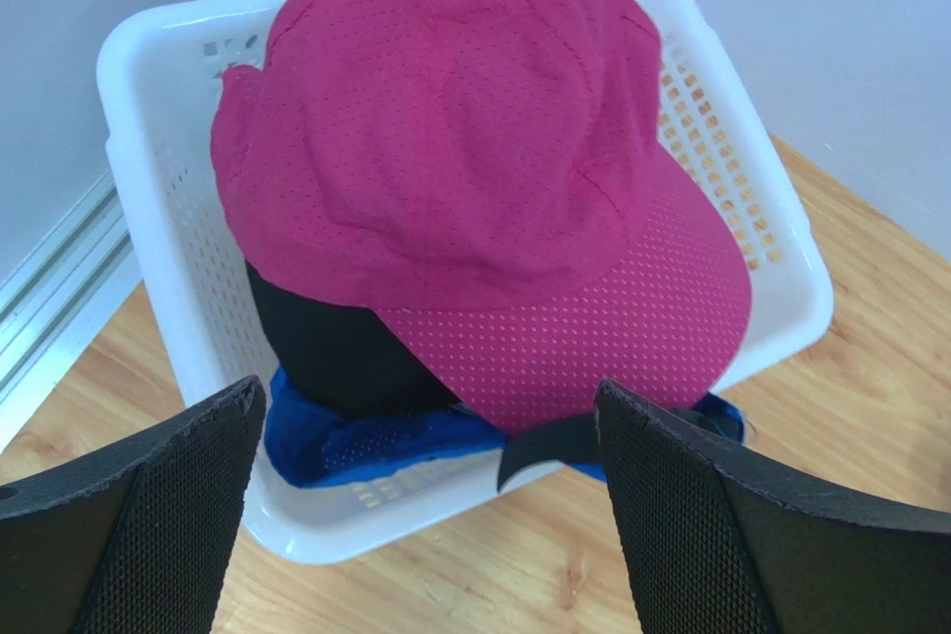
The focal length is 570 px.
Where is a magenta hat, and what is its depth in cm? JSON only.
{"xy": [460, 195], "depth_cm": 20.1}
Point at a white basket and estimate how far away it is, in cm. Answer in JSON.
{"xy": [170, 49], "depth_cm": 27.0}
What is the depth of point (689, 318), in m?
0.244
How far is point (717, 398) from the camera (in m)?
0.238
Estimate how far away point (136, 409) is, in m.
0.320
